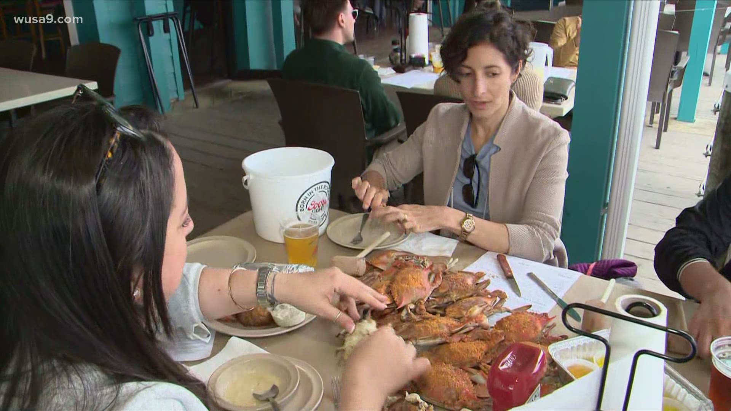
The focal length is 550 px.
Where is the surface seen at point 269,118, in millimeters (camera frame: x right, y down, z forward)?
(-1014, -917, 5801)

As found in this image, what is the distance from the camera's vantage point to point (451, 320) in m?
1.12

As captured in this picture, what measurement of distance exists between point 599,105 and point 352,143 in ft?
3.76

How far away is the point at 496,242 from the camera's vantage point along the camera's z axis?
4.94 feet

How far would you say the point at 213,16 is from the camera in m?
6.96

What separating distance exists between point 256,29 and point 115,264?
21.2ft

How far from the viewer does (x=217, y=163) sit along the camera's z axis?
4.69 m

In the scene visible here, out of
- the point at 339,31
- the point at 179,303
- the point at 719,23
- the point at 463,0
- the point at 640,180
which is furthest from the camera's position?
the point at 463,0

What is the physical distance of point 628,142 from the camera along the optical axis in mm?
2004

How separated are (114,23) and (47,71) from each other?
2.16m

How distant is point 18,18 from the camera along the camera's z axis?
692 cm

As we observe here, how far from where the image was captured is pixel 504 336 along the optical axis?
1.06m

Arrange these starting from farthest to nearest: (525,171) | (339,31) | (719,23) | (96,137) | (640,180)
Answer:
(640,180), (339,31), (719,23), (525,171), (96,137)

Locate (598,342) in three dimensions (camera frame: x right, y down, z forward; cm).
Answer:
(40, 23, 94)

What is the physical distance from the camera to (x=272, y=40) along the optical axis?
22.9ft

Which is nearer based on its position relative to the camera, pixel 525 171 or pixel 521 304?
pixel 521 304

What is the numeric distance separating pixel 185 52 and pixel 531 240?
5101mm

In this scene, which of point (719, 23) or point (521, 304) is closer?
point (521, 304)

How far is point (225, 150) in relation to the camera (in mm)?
4969

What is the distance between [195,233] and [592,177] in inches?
95.8

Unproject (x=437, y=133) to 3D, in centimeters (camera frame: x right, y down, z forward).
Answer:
(25, -25, 191)

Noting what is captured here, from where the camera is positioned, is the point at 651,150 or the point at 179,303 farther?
the point at 651,150

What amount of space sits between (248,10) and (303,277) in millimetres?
6045
